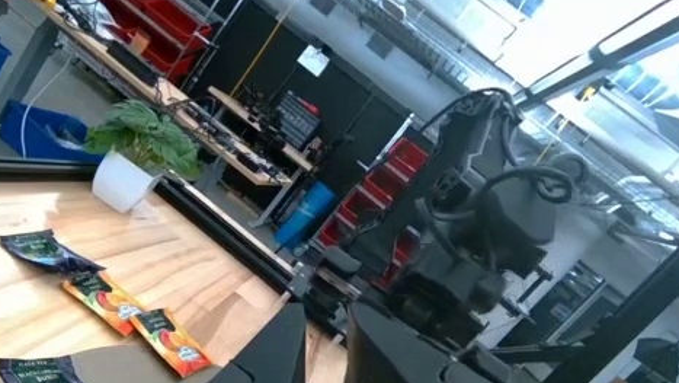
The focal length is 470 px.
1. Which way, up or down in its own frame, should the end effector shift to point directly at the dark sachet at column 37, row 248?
Down.
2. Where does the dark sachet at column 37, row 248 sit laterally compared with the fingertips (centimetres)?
23.7 centimetres to the left.
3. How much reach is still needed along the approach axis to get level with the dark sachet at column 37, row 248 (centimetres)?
30.4 centimetres.
